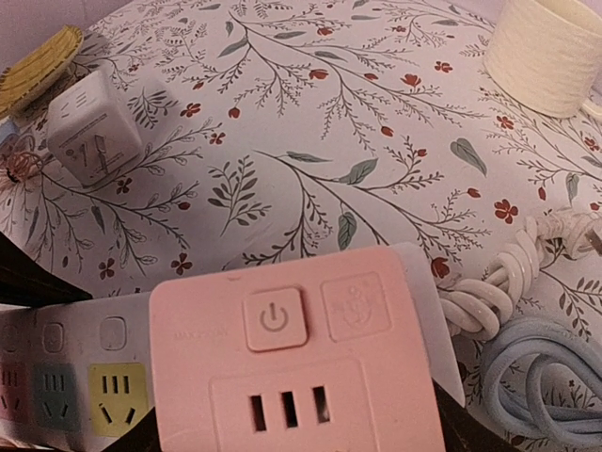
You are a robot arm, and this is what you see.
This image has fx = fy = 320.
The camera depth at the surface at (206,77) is 25.1 cm.
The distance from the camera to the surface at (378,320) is 6.1 cm.
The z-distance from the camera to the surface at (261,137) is 20.9 cm.
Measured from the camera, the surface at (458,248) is 16.1 cm away.
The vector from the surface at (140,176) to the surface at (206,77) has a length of 10.9 cm.
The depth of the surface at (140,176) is 20.5 cm.
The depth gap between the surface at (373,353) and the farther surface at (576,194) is 10.9 cm.
